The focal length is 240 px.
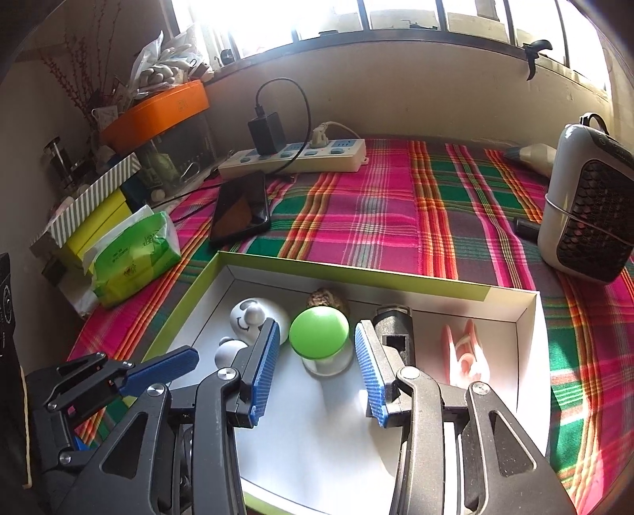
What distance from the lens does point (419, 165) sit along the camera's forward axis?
30.6 centimetres

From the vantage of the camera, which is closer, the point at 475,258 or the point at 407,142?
the point at 475,258

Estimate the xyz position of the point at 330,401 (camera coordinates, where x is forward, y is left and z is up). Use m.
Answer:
(0.129, -0.009, -0.080)

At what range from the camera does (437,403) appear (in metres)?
0.061

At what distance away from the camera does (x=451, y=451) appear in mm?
91

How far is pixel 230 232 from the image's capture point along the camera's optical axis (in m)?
0.258

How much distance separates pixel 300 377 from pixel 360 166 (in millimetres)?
290

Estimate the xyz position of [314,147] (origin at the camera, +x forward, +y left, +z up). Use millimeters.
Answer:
(347, 1, 183)

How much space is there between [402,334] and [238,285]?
0.146 meters

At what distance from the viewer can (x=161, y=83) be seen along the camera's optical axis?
283 mm

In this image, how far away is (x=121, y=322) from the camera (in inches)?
8.37

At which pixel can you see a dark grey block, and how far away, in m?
[392, 330], 0.128 m

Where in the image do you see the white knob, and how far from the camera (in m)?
[228,350], 0.139 m

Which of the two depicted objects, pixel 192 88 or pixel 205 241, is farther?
pixel 192 88

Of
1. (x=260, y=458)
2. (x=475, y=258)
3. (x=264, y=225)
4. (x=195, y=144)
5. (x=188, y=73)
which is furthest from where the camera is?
(x=195, y=144)

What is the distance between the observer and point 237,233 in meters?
0.256

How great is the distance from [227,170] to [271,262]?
0.986ft

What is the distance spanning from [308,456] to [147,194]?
1.883ft

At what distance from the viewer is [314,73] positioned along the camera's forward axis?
0.358 meters
